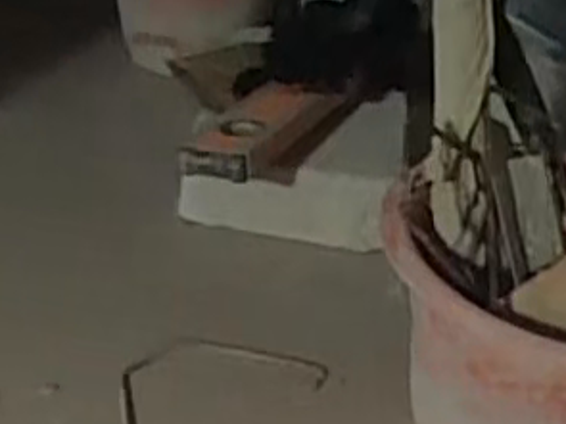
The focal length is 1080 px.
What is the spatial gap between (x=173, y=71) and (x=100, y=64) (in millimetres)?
85

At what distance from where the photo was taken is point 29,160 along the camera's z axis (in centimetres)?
97.6

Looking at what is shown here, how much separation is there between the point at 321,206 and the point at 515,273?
0.184 m

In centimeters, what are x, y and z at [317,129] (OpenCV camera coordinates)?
(3.1, -7.5, 100.7)

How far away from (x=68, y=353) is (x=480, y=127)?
1.213 ft

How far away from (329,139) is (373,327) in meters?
0.199

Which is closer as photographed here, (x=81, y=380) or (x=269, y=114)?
(x=81, y=380)

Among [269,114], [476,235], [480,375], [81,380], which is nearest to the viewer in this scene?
[480,375]

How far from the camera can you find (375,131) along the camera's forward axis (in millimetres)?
1101

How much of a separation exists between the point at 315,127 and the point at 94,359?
0.300m

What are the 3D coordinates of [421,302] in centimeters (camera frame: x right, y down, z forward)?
(8.2, 5.5, 65.4)

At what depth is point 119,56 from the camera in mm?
1048

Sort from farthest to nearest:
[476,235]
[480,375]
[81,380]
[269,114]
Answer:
[269,114] > [81,380] > [476,235] > [480,375]

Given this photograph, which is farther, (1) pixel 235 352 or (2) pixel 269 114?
(2) pixel 269 114

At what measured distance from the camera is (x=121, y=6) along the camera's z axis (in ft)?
3.660

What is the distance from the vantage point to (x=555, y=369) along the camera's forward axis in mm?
626

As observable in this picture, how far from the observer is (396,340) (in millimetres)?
933

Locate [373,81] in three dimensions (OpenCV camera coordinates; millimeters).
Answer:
(87, -127, 1078)

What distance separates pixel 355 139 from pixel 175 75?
0.209 meters

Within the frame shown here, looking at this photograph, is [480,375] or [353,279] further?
[353,279]

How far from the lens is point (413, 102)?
116.1cm

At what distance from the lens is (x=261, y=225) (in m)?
0.901

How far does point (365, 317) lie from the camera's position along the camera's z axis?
35.92 inches
